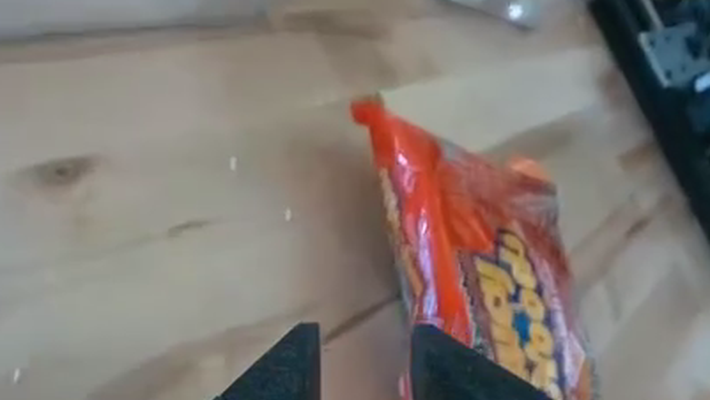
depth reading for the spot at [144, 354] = 157mm
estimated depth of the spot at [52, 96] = 169mm
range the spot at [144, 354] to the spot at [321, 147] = 113mm
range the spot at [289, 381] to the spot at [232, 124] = 148mm
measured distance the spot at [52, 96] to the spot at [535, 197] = 203mm
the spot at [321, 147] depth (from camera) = 237mm
